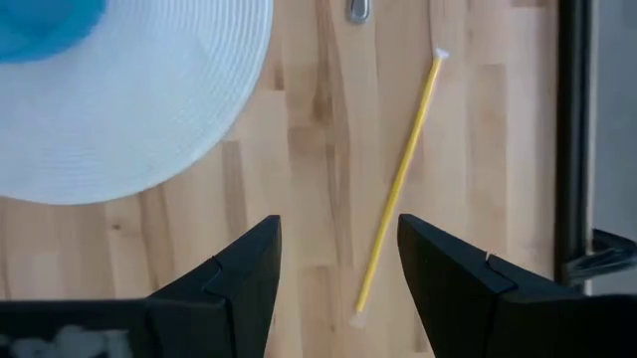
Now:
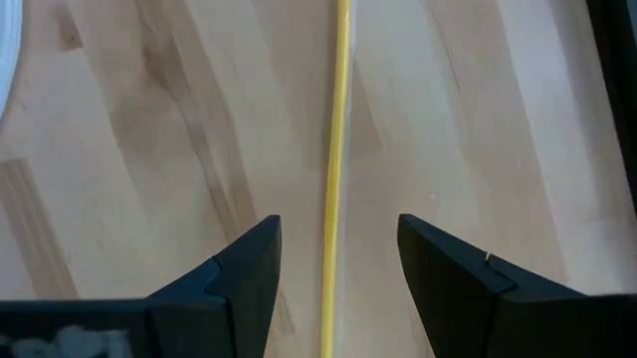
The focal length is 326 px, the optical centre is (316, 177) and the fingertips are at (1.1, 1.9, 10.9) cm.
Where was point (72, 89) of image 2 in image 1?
[272, 111]
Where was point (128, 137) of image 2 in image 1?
[295, 145]
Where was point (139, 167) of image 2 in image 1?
[296, 161]
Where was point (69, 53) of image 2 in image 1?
[276, 91]
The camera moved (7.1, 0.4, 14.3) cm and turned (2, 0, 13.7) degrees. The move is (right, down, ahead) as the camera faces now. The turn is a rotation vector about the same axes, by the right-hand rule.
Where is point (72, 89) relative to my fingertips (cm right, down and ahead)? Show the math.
In image 1: (272, 111)
Lens distortion: small
Corrected for the turn = (272, 111) rotated by (-2, 0, -13.7) degrees = (259, 135)
Parallax in x = 259 − 72 = 187 px
Pixels from centre = 259 − 316 = -57 px
Depth = (focal length × move right − pixels from centre × move ahead) / parallax = (326 × 7.1 − (-57) × 14.3) / 187 = (2314.6 − (-815.1)) / 187 = 3129.7 / 187 = 16.7 cm
Right of the camera ≈ -12.7 cm
Down from the camera ≈ -4.6 cm
From the fingertips = (right, down, depth) − fingertips = (-12.7, -4.6, 16.7) − (1.1, 1.9, 10.9) = (-13.8, -6.5, 5.8) cm
Is that point where the fingertips would close? no
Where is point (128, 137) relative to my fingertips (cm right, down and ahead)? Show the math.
In image 1: (295, 145)
Lens distortion: small
Corrected for the turn = (295, 145) rotated by (-2, 0, -13.7) degrees = (289, 162)
Parallax in x = 289 − 128 = 161 px
Pixels from centre = 289 − 316 = -27 px
Depth = (focal length × move right − pixels from centre × move ahead) / parallax = (326 × 7.1 − (-27) × 14.3) / 161 = (2314.6 − (-386.1)) / 161 = 2700.7 / 161 = 16.8 cm
Right of the camera = (x − centre x) × depth / focal length = (128 − 316) × 16.8 / 326 = -9.7 cm
Down from the camera = (y − centre y) × depth / focal length = (137 − 177) × 16.8 / 326 = -2.1 cm
From the fingertips = (right, down, depth) − fingertips = (-9.7, -2.1, 16.8) − (1.1, 1.9, 10.9) = (-10.8, -4.0, 5.9) cm
Is that point where the fingertips would close? no
